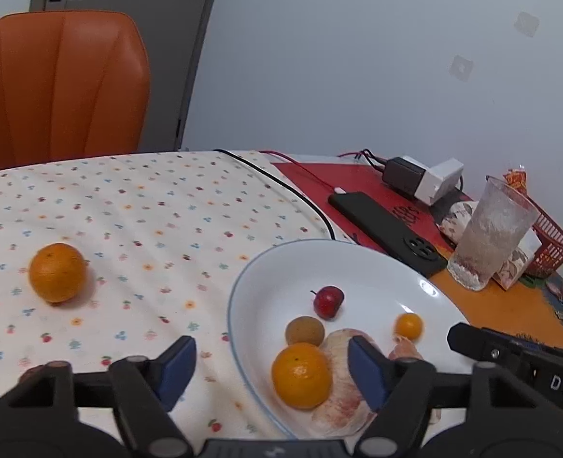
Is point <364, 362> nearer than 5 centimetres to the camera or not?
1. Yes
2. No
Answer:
2
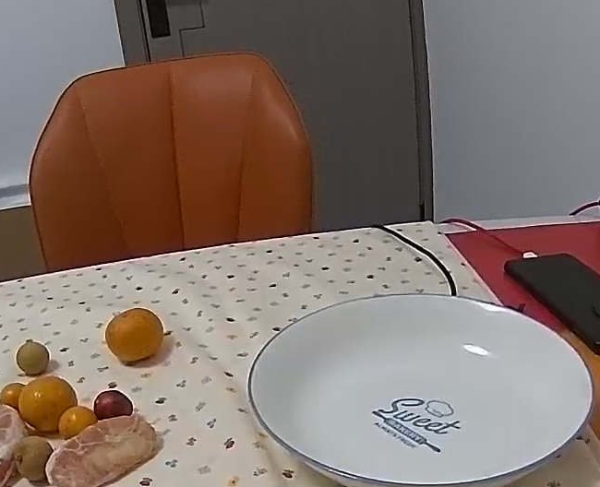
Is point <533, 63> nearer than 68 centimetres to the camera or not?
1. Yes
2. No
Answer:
2
